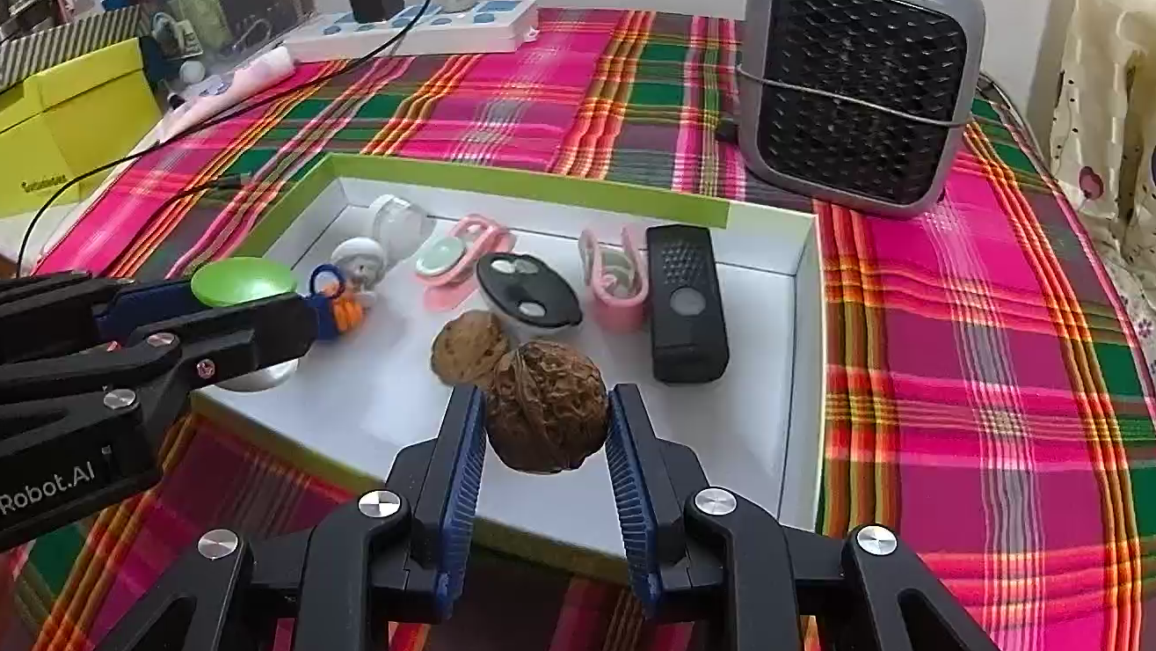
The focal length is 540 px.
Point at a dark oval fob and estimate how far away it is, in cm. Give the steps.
Pixel: (530, 289)
Edges: (480, 258), (578, 325)
Size in the image = √((578 - 480)² + (325 - 258)²) = 119 px
True size ≈ 4.7 cm
Distance from the camera = focal length × true size / size in the image = 540 × 4.7 / 119 = 21.3 cm
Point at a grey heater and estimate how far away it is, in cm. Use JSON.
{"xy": [860, 69], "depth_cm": 19.7}
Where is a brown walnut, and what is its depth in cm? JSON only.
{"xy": [548, 417], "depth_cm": 10.6}
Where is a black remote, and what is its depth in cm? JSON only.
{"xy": [684, 303], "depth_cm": 18.9}
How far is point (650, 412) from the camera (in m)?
0.18
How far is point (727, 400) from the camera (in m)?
0.18
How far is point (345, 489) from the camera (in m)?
0.17
